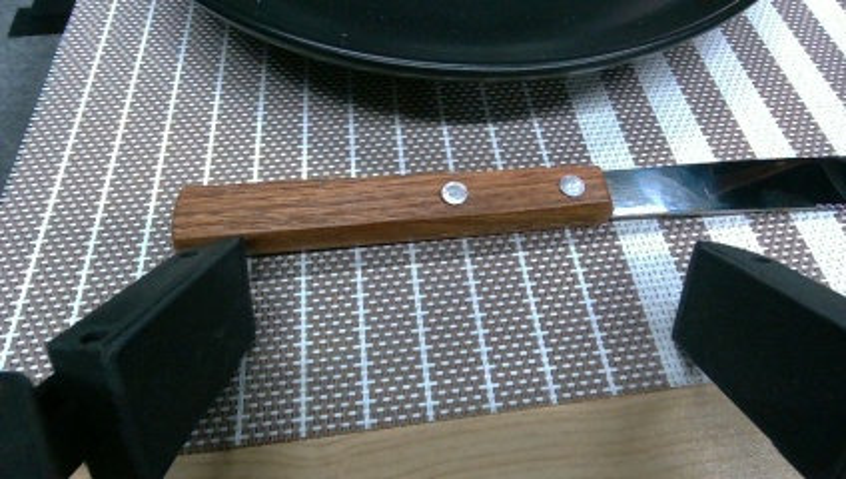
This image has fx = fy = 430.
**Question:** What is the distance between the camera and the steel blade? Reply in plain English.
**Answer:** 4.2 in, roughly.

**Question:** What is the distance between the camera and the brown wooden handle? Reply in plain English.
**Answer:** 3.8 in, roughly.

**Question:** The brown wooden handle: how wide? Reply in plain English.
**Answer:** Best guess: 0.6 in.

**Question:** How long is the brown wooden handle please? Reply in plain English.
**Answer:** It measures roughly 3.8 in.

